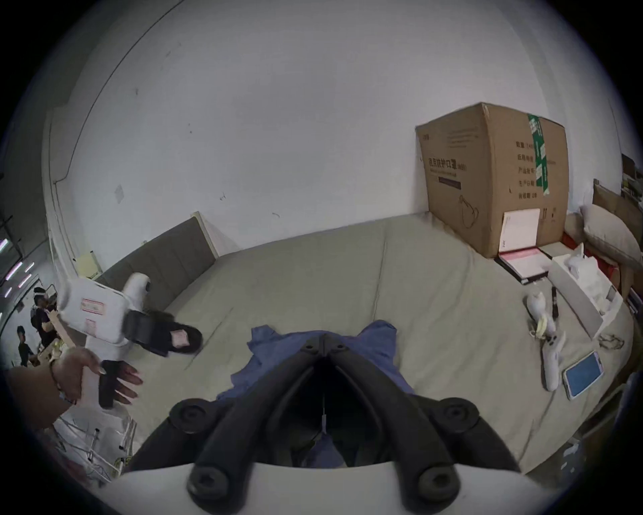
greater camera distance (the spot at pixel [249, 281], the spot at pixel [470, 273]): The spot at pixel [249, 281].
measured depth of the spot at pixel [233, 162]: 1010 mm.
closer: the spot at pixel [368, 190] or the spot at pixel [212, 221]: The spot at pixel [368, 190].
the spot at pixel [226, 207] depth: 1155 mm.
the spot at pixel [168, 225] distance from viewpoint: 1276 mm.
